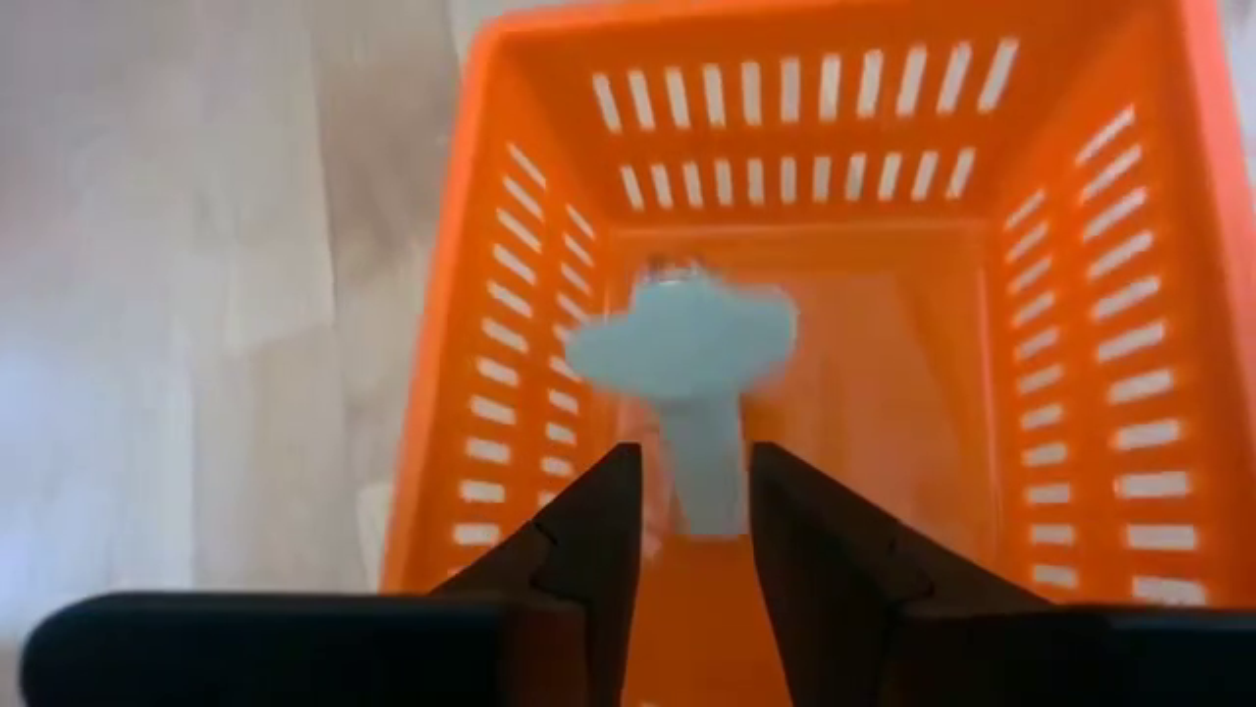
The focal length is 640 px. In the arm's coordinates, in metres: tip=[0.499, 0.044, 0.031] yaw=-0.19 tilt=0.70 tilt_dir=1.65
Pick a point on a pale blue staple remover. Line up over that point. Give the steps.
Pale blue staple remover: pixel (691, 370)
Spot straight below the gripper: (695, 474)
Error right in the image ≈ 0.004 m
Error up in the image ≈ 0.013 m
Image right, in the arm's axes = (cos(yaw), sin(yaw)) = (cos(-0.19), sin(-0.19)) = (0.982, -0.189)
Image up, in the arm's axes = (-sin(yaw), cos(yaw)) = (0.189, 0.982)
Move = error right * image right + error up * image up = 0.004 * (0.982, -0.189) + 0.013 * (0.189, 0.982) = (0.006, 0.012) m
Goal = tip + move = (0.499, 0.044) + (0.006, 0.012) = (0.505, 0.056) m
Distance to move = sqrt(0.006^2 + 0.012^2) = 0.013 m
Lined up before moving (within 0.02 m)? 0.013 < 0.02, so yes
